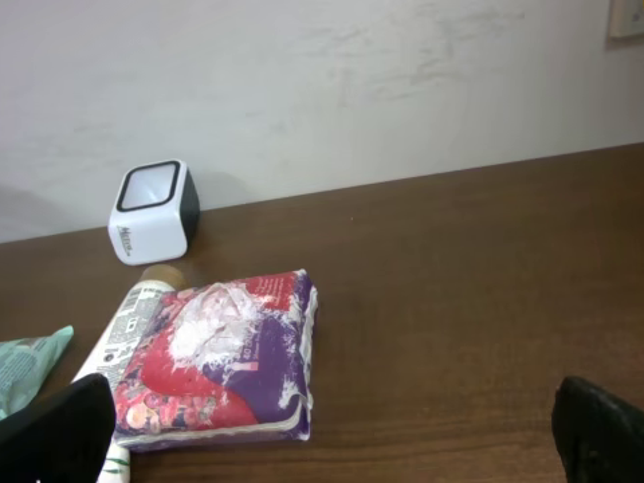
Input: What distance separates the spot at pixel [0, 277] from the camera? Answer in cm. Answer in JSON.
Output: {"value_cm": 58.4}
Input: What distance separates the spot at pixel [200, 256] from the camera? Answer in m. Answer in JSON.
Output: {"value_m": 0.531}
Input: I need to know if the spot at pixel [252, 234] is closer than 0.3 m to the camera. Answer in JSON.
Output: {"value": false}
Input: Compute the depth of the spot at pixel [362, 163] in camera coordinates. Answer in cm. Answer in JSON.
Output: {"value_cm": 60.8}
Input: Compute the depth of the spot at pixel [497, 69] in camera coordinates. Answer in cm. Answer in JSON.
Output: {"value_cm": 54.0}
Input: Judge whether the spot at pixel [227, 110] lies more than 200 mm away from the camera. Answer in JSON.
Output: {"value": true}
